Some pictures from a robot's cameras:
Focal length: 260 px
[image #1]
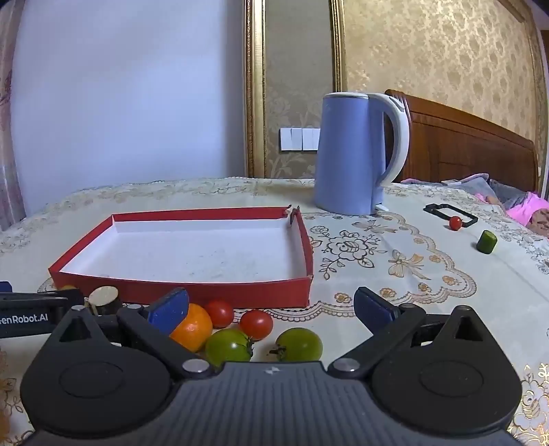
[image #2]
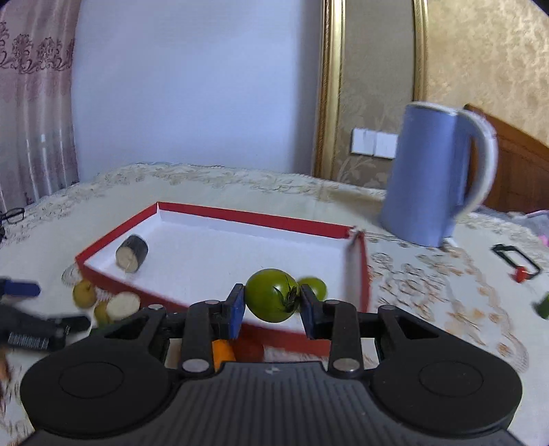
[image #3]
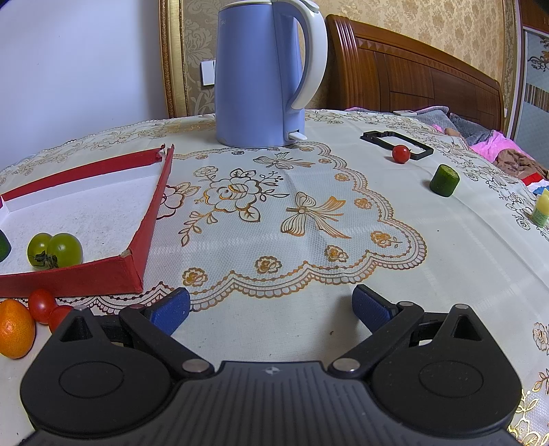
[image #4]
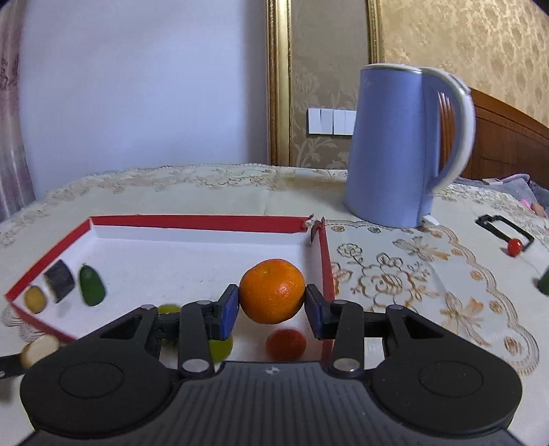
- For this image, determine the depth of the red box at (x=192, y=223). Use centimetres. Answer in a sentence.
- The red box at (x=192, y=223) appears at a camera distance of 29.0cm.
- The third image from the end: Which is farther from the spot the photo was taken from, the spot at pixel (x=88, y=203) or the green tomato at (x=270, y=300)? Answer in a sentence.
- When the spot at pixel (x=88, y=203) and the green tomato at (x=270, y=300) are compared by camera distance, the farther is the spot at pixel (x=88, y=203).
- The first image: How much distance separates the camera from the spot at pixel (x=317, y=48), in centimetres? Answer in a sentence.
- Looking through the camera, the spot at pixel (x=317, y=48) is about 81.3cm away.
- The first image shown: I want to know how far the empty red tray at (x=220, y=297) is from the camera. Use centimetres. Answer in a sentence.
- The depth of the empty red tray at (x=220, y=297) is 22.5cm.
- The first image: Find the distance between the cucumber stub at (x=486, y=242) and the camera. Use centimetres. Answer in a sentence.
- The cucumber stub at (x=486, y=242) has a depth from the camera of 30.7cm.
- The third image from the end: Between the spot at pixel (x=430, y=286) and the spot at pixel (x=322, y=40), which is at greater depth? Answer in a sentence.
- In terms of distance to the camera, between the spot at pixel (x=430, y=286) and the spot at pixel (x=322, y=40) the larger belongs to the spot at pixel (x=322, y=40).
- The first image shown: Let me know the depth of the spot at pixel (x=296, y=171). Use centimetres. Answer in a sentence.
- Along the camera's viewing axis, the spot at pixel (x=296, y=171) is 99.0cm out.
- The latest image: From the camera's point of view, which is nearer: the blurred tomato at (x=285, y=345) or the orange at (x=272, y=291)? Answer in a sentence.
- Between the blurred tomato at (x=285, y=345) and the orange at (x=272, y=291), the one closer to the camera is the orange.
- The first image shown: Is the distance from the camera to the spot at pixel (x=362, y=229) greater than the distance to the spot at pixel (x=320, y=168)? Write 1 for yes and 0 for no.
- 0
